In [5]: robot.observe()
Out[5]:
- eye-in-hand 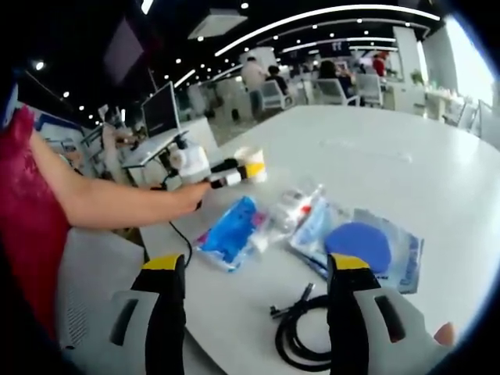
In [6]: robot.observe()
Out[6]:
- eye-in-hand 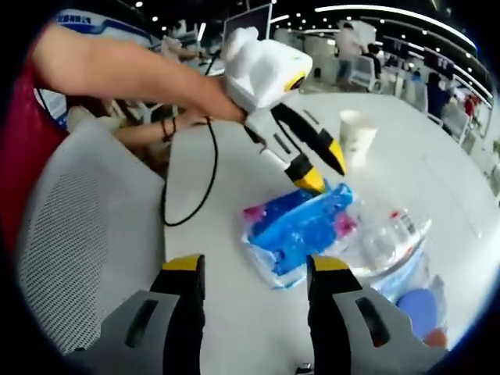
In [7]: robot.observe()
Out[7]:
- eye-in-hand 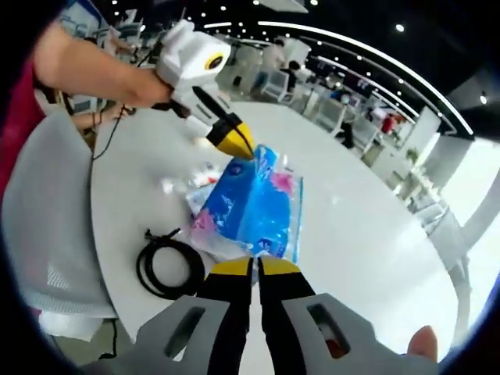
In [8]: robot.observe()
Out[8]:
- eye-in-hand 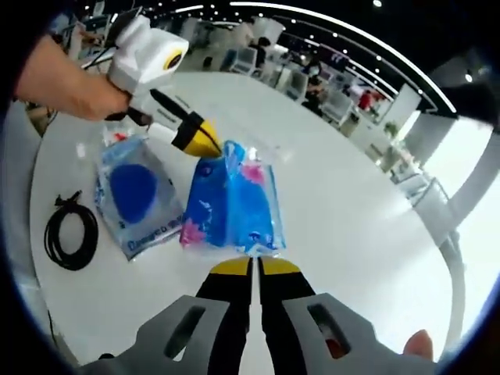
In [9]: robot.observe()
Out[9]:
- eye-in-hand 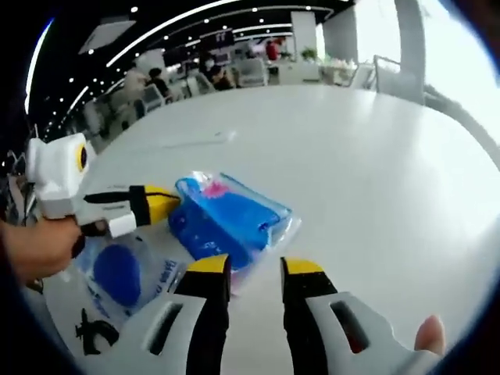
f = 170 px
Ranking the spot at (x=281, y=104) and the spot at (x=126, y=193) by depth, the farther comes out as the spot at (x=281, y=104).
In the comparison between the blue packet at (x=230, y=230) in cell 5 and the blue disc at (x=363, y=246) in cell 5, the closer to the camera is the blue disc.
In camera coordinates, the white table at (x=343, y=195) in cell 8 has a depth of 387 mm.
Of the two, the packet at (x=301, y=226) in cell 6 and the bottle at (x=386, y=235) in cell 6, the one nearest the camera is the bottle.
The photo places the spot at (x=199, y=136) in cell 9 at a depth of 386 mm.
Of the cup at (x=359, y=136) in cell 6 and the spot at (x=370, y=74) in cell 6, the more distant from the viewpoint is the spot at (x=370, y=74) in cell 6.
